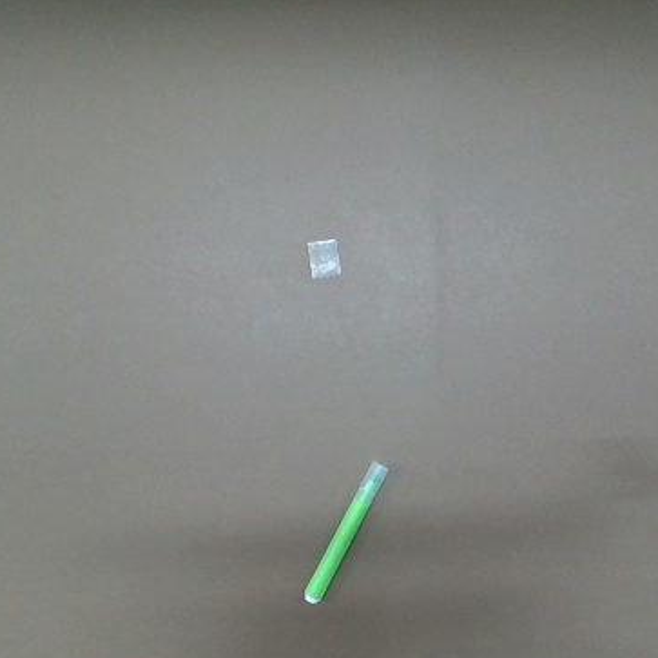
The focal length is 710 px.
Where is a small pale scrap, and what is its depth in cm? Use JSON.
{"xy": [323, 252], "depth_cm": 57.0}
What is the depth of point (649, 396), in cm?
57.7
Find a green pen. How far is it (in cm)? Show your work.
Pixel: (327, 570)
Opposite edges: (309, 602), (382, 464)
Span in pixels = √((382 − 309)² + (602 − 464)²) = 156 px
Real span ≈ 13.1 cm
Distance from the camera = focal length × real span ÷ span in pixels = 710 × 13.1 ÷ 156 = 59.6 cm
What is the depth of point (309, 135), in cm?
56.1
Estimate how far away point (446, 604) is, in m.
0.596
